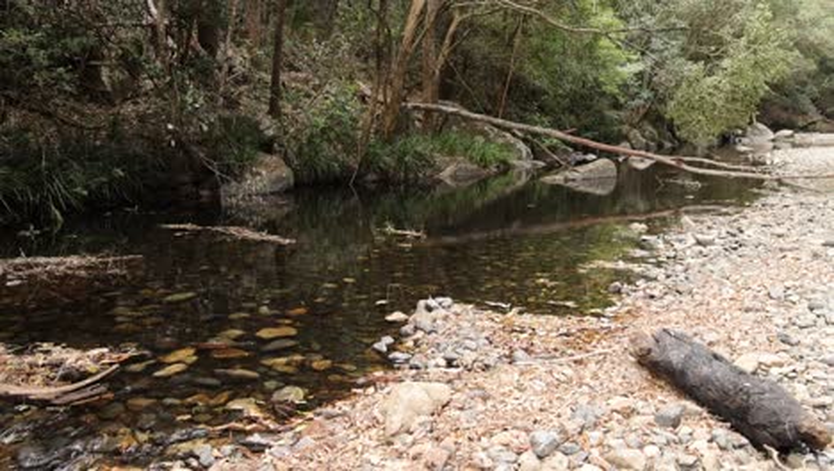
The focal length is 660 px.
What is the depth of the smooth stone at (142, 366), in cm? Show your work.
Endpoints: (125, 369), (155, 362)
True size ≈ 21.6 cm
Size in pixels = √((155 - 125)² + (369 - 362)²) = 31 px
Distance = focal length · true size / size in pixels = 660 · 21.6 / 31 = 459.9 cm
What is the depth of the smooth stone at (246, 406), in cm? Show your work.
Endpoints: (224, 407), (262, 413)
True size ≈ 23.5 cm
Size in pixels = √((262 - 224)² + (413 - 407)²) = 38 px
Distance = focal length · true size / size in pixels = 660 · 23.5 / 38 = 408.2 cm
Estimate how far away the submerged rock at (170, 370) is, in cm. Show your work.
Endpoints: (153, 375), (187, 365)
True size ≈ 24.6 cm
Size in pixels = √((187 - 153)² + (375 - 365)²) = 35 px
Distance = focal length · true size / size in pixels = 660 · 24.6 / 35 = 463.9 cm
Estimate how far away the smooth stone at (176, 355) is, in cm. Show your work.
Endpoints: (159, 357), (195, 356)
True size ≈ 26.2 cm
Size in pixels = √((195 - 159)² + (357 - 356)²) = 36 px
Distance = focal length · true size / size in pixels = 660 · 26.2 / 36 = 480.3 cm
